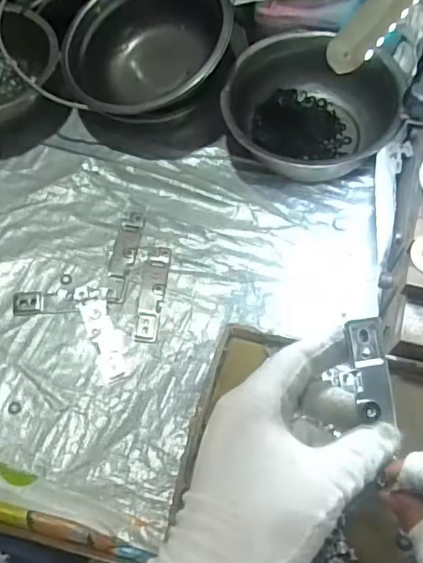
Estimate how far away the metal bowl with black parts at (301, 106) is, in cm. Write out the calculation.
Opposite edges: (220, 106), (402, 106)
Actual size ≈ 17.3 cm
Size in pixels = 402 - 220 = 182 px
Focal length ≈ 550 px
Distance from the camera = focal length · actual size / size in pixels = 550 · 17.3 / 182 = 52.3 cm
